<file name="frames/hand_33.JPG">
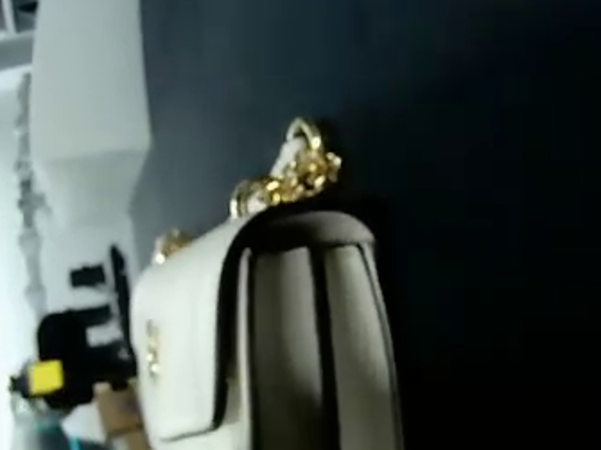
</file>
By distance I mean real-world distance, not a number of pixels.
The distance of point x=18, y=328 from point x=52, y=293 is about 0.56m.
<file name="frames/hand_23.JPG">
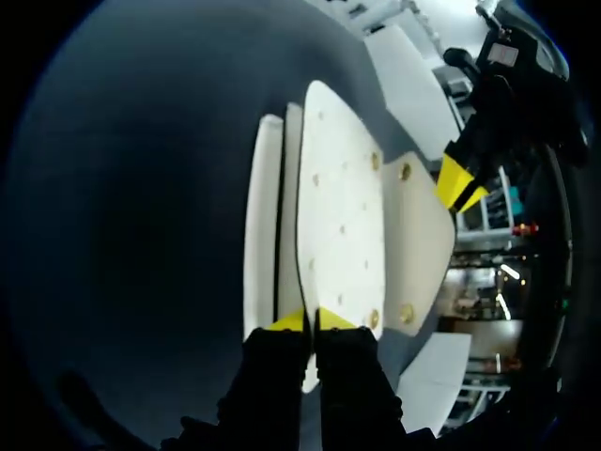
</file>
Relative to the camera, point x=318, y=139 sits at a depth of 0.11m.
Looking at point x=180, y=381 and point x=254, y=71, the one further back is point x=254, y=71.
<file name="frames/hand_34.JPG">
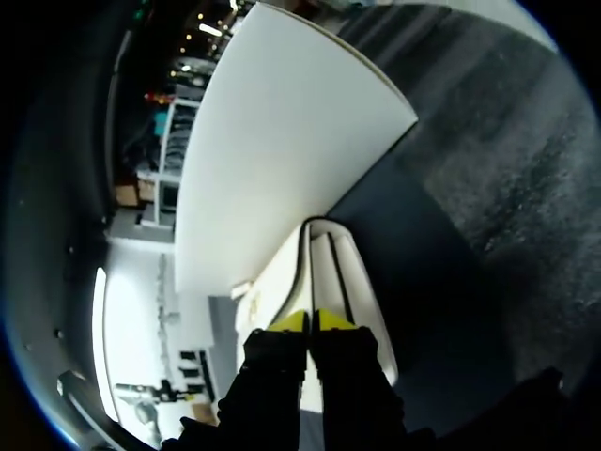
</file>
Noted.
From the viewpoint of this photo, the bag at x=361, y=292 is 0.13m away.
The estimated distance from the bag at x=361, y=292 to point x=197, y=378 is 2.58m.
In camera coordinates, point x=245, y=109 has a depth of 0.10m.
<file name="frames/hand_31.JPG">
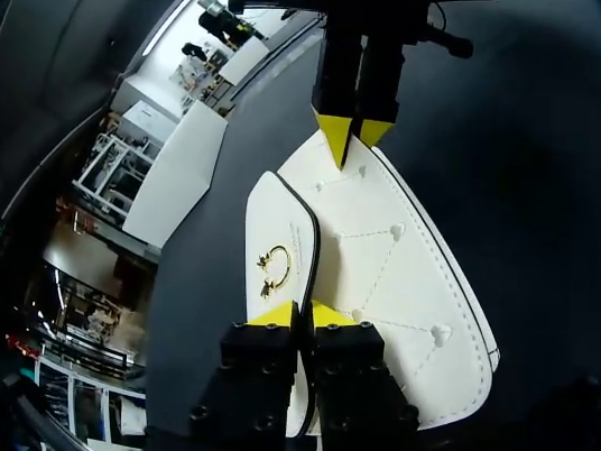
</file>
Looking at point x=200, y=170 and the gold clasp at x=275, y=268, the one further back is point x=200, y=170.
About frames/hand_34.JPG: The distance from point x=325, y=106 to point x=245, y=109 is 0.05m.
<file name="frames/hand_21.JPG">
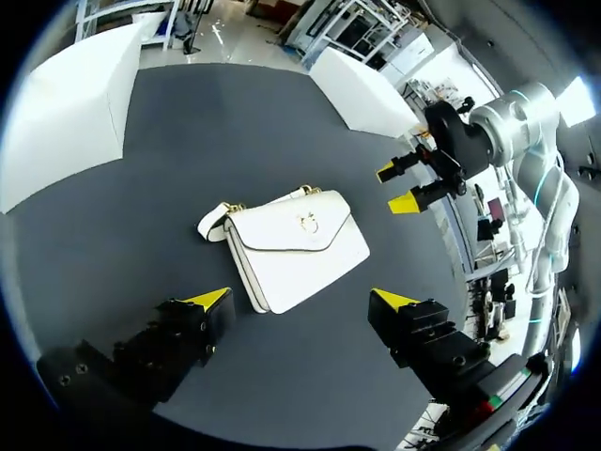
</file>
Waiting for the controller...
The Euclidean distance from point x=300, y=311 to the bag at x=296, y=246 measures 0.11m.
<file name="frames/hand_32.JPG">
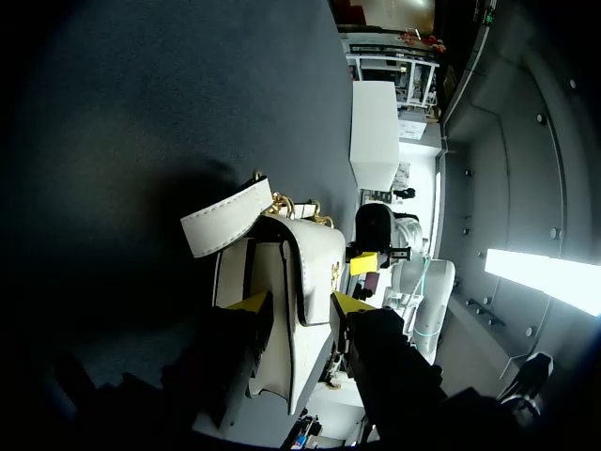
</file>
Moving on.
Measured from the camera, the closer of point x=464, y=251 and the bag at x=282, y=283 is the bag at x=282, y=283.
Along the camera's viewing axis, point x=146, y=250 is 0.07m out.
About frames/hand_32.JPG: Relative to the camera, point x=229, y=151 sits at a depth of 0.12m.
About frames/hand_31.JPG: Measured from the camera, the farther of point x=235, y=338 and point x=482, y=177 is point x=482, y=177.
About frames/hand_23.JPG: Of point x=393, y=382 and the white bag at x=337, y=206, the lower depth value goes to the white bag at x=337, y=206.
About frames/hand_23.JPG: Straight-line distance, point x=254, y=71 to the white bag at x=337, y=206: 0.16m.
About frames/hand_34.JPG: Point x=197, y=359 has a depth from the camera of 1.69m.
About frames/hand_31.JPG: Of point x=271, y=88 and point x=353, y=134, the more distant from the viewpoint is point x=271, y=88.
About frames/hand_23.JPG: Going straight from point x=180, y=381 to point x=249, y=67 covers 0.27m.
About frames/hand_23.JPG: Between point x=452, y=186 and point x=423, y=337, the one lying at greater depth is point x=423, y=337.
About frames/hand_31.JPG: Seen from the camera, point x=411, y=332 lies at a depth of 0.08m.
